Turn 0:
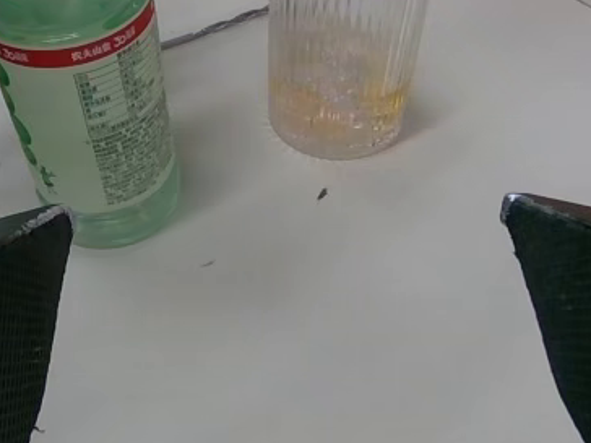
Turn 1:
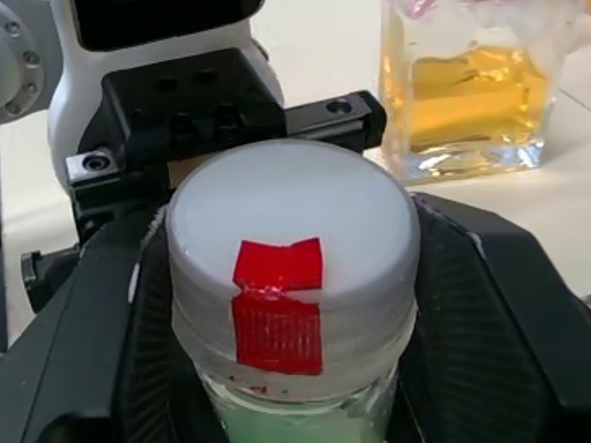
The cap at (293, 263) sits 9 centimeters from the camera.
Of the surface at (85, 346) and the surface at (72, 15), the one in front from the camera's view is the surface at (85, 346).
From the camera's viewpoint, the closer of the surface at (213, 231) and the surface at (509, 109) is the surface at (213, 231).
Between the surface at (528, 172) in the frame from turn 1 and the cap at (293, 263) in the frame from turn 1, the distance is 36 centimeters.
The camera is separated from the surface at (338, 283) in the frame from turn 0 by 26 centimeters.
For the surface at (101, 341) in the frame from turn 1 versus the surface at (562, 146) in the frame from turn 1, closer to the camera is the surface at (101, 341) in the frame from turn 1.
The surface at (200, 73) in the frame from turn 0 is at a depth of 34 centimeters.
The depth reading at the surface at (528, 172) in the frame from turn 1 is 41 centimeters.
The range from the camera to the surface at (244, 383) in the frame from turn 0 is 23 centimeters.
